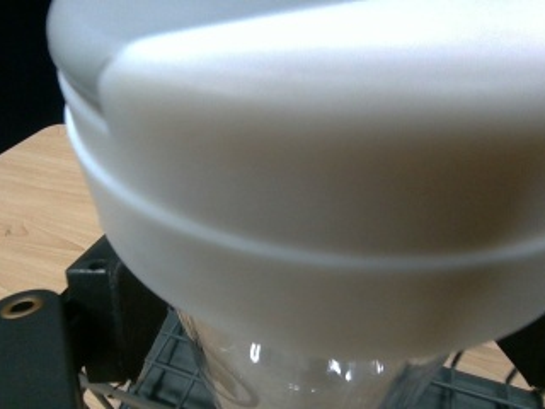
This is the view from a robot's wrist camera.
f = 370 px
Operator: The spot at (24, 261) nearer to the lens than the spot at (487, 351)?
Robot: nope
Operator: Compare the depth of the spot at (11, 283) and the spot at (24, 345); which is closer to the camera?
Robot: spot at (24, 345)
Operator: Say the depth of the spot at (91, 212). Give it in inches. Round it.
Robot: 15
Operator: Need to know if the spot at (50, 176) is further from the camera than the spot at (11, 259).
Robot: yep
